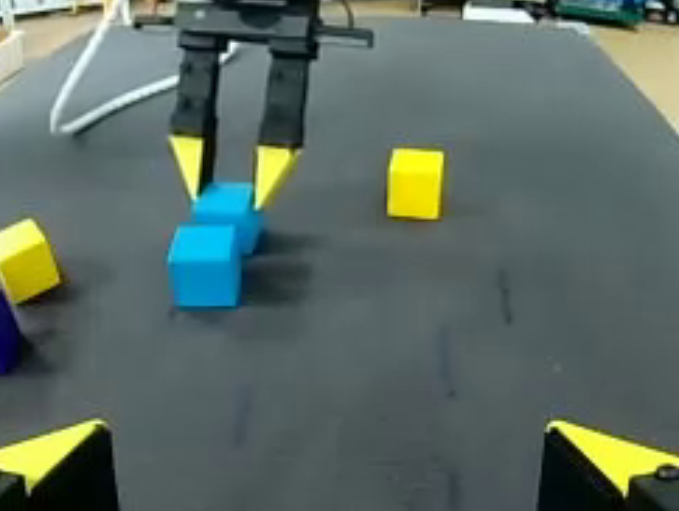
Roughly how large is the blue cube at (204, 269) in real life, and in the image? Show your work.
Actual size ~ 4.0 cm
Endpoints: (204, 226), (204, 307)
Apparent size = 307 - 226 = 81 px
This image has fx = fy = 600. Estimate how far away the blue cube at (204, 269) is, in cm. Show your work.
Depth = focal length * actual size / apparent size = 600 * 4.0 / 81 = 29.6 cm
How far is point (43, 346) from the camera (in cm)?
25.8
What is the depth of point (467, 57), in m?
0.597
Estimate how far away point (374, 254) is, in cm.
31.9
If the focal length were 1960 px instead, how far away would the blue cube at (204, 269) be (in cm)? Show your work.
Depth = focal length * actual size / apparent size = 1960 * 4.0 / 81 = 96.8 cm
